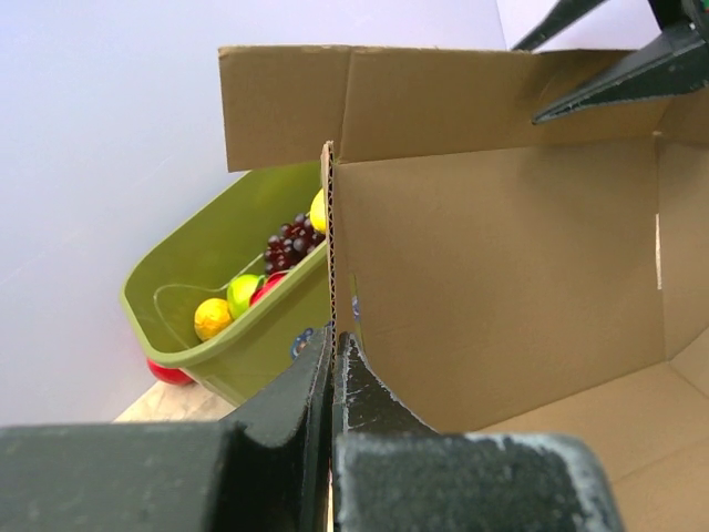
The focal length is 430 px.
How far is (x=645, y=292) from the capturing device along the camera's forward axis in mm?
341

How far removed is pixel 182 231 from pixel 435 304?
16.35 inches

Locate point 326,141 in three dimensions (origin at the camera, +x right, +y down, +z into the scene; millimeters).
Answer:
(-19, -67, 227)

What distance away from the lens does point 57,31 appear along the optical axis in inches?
17.98

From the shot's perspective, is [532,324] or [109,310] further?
[109,310]

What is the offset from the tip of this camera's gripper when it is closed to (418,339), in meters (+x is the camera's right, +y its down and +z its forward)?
(0.043, 0.019, 0.117)

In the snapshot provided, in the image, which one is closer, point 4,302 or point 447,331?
point 447,331

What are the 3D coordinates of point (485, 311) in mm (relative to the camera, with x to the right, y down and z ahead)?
(82, 28, 284)

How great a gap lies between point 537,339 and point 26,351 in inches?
23.16

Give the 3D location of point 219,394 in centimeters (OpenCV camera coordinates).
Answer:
(-13.5, 11.8, 41.0)

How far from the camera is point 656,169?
0.326m

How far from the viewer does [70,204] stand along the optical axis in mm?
510

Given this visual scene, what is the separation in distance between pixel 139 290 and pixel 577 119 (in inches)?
19.27

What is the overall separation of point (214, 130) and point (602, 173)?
1.557ft

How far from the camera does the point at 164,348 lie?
1.406ft

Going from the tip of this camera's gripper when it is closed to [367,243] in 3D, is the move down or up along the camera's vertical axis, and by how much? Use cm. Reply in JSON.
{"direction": "up", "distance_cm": 3.9}

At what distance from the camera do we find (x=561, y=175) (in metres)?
0.297

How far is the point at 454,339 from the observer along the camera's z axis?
0.277 m

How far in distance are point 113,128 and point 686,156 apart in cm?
57.6

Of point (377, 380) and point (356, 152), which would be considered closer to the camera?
point (377, 380)

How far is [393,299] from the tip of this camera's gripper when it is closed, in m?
0.110

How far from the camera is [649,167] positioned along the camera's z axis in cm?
32.4

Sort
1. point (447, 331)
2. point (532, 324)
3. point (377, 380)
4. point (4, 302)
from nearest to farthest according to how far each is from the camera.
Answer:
point (377, 380)
point (447, 331)
point (532, 324)
point (4, 302)

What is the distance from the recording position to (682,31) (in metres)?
0.211

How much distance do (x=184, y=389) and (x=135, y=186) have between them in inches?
10.93

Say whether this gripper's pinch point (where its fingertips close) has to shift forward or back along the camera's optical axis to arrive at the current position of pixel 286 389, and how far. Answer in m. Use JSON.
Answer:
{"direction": "back", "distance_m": 0.055}

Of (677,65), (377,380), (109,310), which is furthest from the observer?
(109,310)
